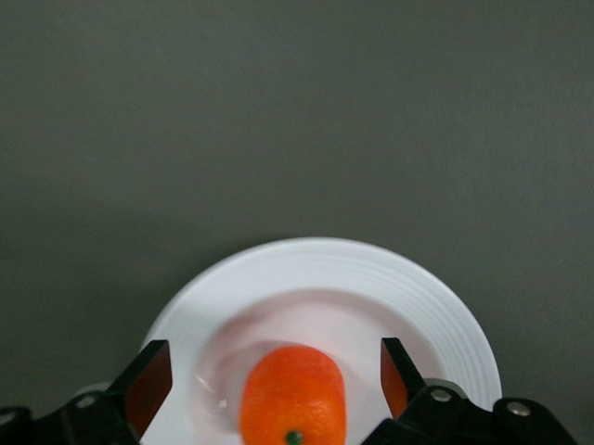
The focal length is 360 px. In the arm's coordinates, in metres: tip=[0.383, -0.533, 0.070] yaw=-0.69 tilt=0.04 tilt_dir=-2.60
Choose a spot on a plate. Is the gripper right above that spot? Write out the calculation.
Plate: pixel (332, 296)
Going straight down, the gripper lands at: (284, 313)
Error right in the image ≈ 0.030 m
Error up in the image ≈ 0.014 m
Image right, in the arm's axes = (cos(yaw), sin(yaw)) = (cos(-0.69), sin(-0.69)) = (0.771, -0.637)
Image up, in the arm's axes = (-sin(yaw), cos(yaw)) = (0.637, 0.771)
Move = error right × image right + error up × image up = 0.030 × (0.771, -0.637) + 0.014 × (0.637, 0.771) = (0.032, -0.008) m
Target = tip + move = (0.383, -0.533) + (0.032, -0.008) = (0.415, -0.541) m
Length of the move = √(0.032² + (-0.008)²) = 0.033 m
Lined up (within 0.02 m)? 0.033 ≥ 0.02, so no
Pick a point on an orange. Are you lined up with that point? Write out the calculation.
Orange: pixel (293, 403)
Going straight down, the gripper lands at: (284, 313)
Error right in the image ≈ 0.006 m
Error up in the image ≈ -0.030 m
Image right, in the arm's axes = (cos(yaw), sin(yaw)) = (cos(-0.69), sin(-0.69)) = (0.771, -0.637)
Image up, in the arm's axes = (-sin(yaw), cos(yaw)) = (0.637, 0.771)
Move = error right × image right + error up × image up = 0.006 × (0.771, -0.637) + (-0.030) × (0.637, 0.771) = (-0.014, -0.027) m
Target = tip + move = (0.383, -0.533) + (-0.014, -0.027) = (0.369, -0.560) m
Length of the move = √((-0.014)² + (-0.027)²) = 0.030 m
Lined up (within 0.02 m)? 0.030 ≥ 0.02, so no
